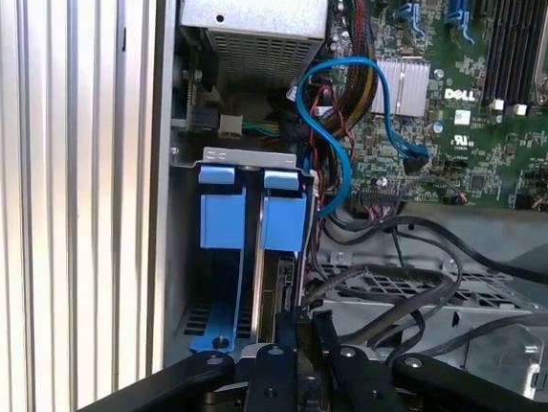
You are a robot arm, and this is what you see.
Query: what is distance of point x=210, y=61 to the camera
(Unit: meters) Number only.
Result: 0.200
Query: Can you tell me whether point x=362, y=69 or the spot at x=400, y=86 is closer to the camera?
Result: point x=362, y=69
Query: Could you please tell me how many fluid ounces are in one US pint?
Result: There are 16 US fluid ounces in one US pint.
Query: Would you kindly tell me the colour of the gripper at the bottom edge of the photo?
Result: The gripper is black.
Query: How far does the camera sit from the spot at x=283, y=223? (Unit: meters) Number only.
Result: 0.184
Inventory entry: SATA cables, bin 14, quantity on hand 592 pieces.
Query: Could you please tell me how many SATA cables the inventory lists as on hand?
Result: The inventory lists 592 pieces on hand.
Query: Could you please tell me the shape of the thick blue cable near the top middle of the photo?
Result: It bends over in a curved arch.
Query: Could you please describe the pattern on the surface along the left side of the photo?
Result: Vertical ridges or stripes.
